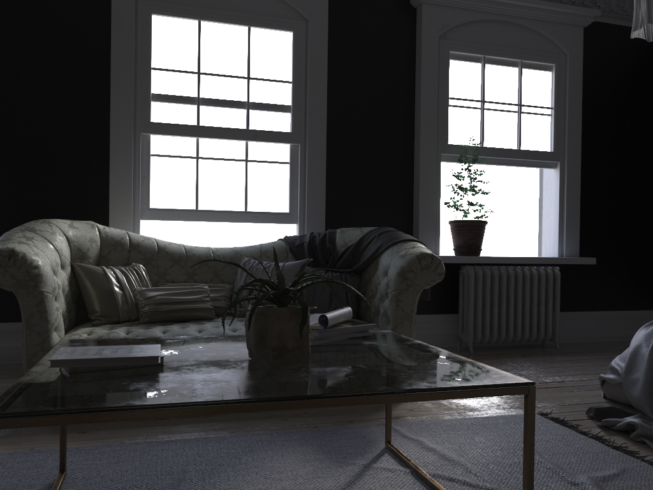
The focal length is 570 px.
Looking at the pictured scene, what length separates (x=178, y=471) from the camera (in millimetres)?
2378

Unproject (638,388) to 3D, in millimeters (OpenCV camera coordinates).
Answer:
(1745, 737, 3160)

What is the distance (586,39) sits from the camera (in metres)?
6.07

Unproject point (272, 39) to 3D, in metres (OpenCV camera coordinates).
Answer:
(-0.48, -1.93, 5.04)

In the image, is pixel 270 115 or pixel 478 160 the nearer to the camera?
pixel 270 115

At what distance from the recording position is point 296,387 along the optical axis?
1.55 metres

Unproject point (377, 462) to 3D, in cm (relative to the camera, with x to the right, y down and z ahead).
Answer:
(23, 91, 250)

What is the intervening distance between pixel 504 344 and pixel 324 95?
3065 millimetres

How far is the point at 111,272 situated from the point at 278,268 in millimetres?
2335

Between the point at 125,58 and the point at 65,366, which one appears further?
the point at 125,58

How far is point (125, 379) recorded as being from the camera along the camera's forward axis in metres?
1.61

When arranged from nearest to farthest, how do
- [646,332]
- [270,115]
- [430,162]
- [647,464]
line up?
1. [647,464]
2. [646,332]
3. [270,115]
4. [430,162]

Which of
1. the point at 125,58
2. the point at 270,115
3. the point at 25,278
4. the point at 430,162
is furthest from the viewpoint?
the point at 430,162

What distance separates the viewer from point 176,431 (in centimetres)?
291

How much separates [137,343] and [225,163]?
3.00 meters

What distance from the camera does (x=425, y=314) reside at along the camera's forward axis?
18.3ft

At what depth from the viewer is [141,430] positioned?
292cm

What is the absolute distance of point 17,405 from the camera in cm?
134

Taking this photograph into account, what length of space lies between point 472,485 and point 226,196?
11.2 ft

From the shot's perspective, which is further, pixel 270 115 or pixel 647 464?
pixel 270 115

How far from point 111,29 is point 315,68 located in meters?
1.73

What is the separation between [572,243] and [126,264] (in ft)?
14.4

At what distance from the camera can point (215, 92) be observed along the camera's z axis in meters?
4.91
